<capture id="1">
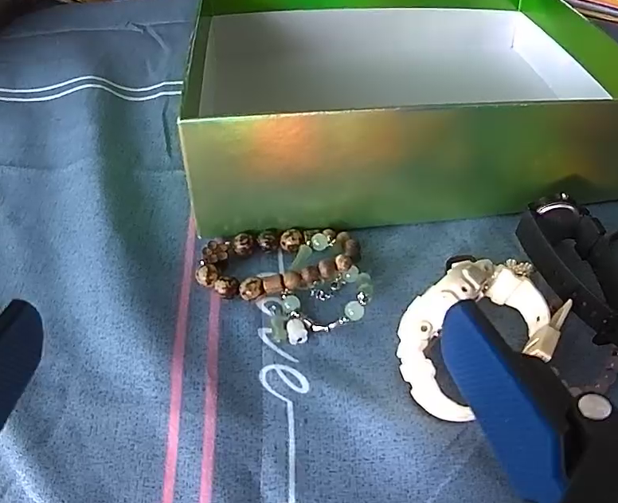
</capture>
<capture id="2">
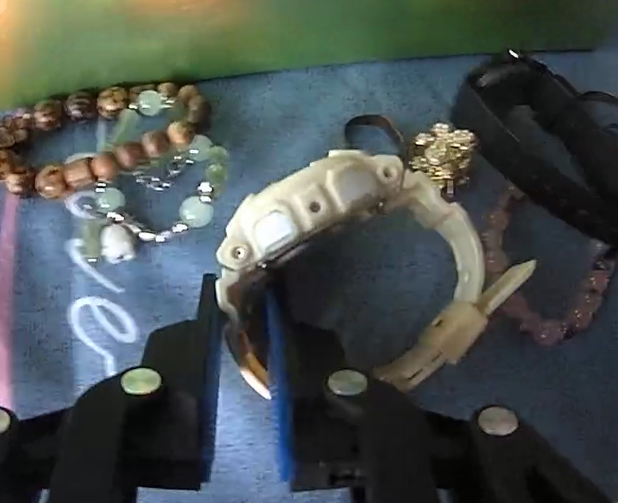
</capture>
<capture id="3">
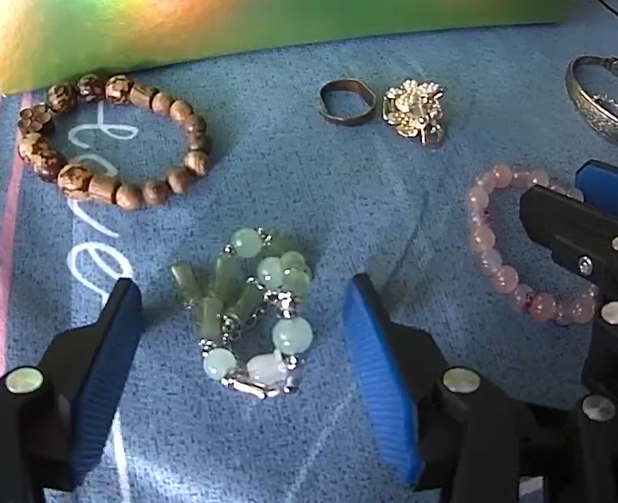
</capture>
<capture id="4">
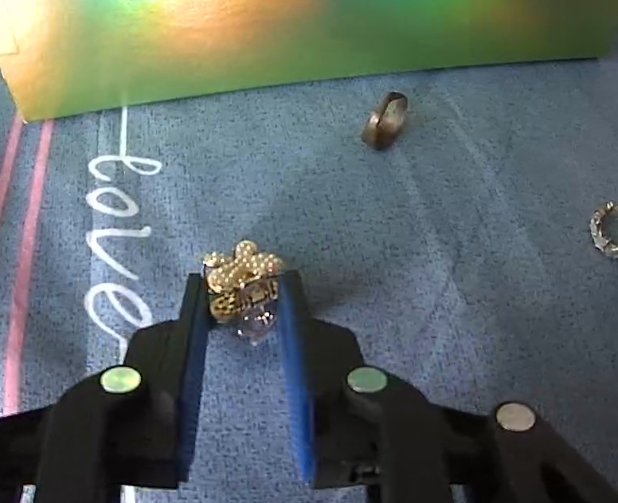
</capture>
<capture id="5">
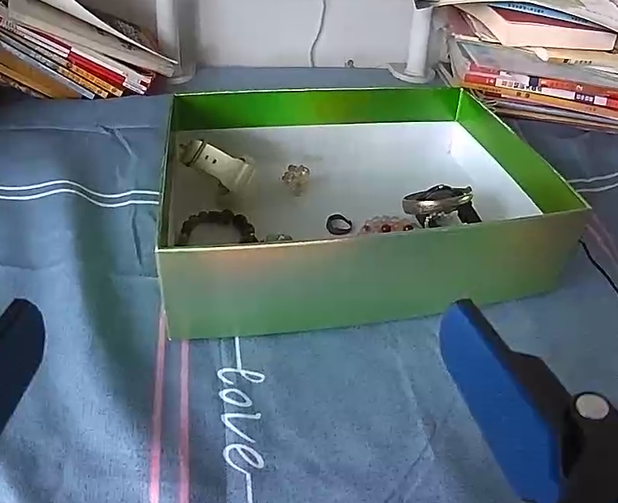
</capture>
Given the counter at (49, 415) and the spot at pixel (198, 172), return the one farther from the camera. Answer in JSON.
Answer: {"result": "spot at pixel (198, 172)"}
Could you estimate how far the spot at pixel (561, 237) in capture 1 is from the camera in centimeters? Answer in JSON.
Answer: {"result_cm": 23.4}
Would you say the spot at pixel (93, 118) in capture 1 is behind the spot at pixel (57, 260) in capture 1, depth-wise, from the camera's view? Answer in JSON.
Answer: {"result": true}
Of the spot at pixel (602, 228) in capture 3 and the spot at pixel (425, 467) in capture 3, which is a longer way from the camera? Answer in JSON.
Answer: {"result": "spot at pixel (602, 228) in capture 3"}
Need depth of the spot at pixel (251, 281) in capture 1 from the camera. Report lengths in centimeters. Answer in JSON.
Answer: {"result_cm": 21.7}
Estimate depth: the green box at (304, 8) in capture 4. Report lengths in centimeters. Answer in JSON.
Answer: {"result_cm": 14.7}
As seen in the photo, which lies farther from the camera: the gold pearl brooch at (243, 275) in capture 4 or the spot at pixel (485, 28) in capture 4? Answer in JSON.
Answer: {"result": "spot at pixel (485, 28) in capture 4"}
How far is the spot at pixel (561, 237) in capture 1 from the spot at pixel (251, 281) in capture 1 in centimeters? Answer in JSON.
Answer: {"result_cm": 16.0}
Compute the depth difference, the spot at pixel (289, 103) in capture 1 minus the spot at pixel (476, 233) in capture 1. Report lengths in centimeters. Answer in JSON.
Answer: {"result_cm": 7.3}
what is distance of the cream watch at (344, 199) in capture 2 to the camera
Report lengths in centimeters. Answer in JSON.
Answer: {"result_cm": 10.4}
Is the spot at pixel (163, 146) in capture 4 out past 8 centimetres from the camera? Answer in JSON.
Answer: {"result": true}
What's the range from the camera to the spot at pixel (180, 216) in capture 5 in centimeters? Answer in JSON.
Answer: {"result_cm": 35.5}
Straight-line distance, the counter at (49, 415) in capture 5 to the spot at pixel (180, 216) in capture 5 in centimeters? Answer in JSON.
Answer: {"result_cm": 17.8}
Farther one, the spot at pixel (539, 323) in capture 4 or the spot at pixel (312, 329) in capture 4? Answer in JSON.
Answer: {"result": "spot at pixel (539, 323) in capture 4"}
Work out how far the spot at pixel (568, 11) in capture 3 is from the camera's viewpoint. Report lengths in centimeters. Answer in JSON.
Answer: {"result_cm": 20.7}
